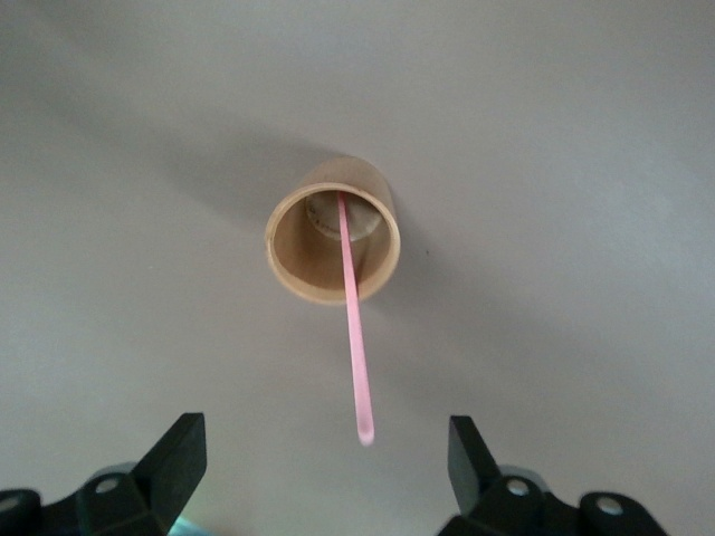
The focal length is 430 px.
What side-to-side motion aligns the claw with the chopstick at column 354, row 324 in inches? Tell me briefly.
Best guess: 0.3 in to the right.
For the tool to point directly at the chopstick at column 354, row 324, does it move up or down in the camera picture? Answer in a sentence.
The gripper should go up.
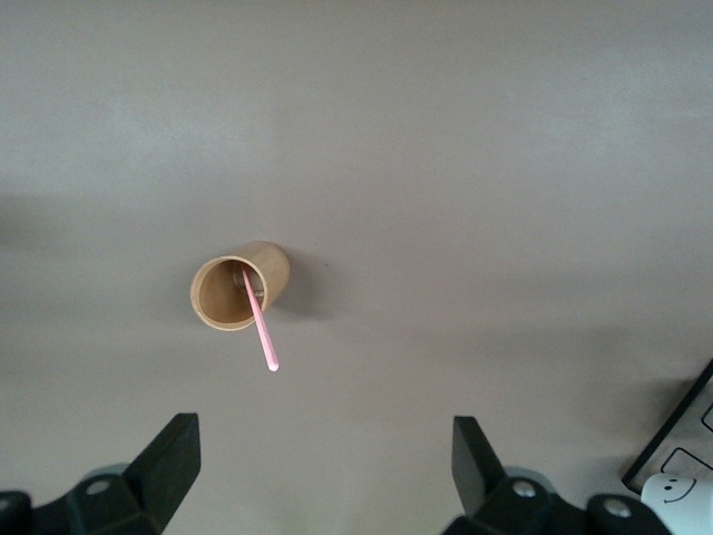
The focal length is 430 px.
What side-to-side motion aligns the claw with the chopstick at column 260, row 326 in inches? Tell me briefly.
Best guess: 3.3 in to the left.
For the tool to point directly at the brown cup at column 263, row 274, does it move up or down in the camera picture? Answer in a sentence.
The gripper should go up.
